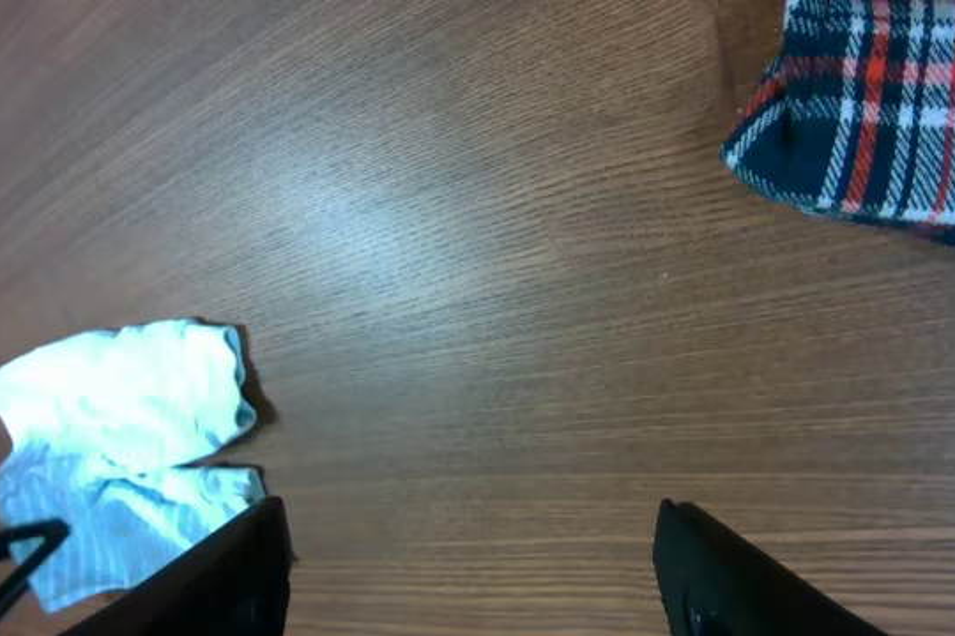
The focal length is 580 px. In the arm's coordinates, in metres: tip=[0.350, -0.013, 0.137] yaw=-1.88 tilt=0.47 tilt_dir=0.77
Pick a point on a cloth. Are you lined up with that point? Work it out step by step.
Cloth: at (121, 405)
Going straight down, the gripper lands at: (641, 334)
Gap right in the picture: about -0.336 m
Gap up in the picture: about -0.085 m
Picture right, in the arm's axes = (cos(yaw), sin(yaw)) = (cos(-1.88), sin(-1.88)) = (-0.304, -0.953)
Picture up, in the arm's axes = (-sin(yaw), cos(yaw)) = (0.953, -0.304)
Move = gap right * picture right + gap up * picture up = -0.336 * (-0.304, -0.953) + (-0.085) * (0.953, -0.304) = (0.021, 0.346) m
New position = tip + move = (0.350, -0.013) + (0.021, 0.346) = (0.371, 0.333) m
Length of the move = sqrt(0.021^2 + 0.346^2) = 0.347 m
Lined up (within 0.02 m)? 0.347 >= 0.02, so no
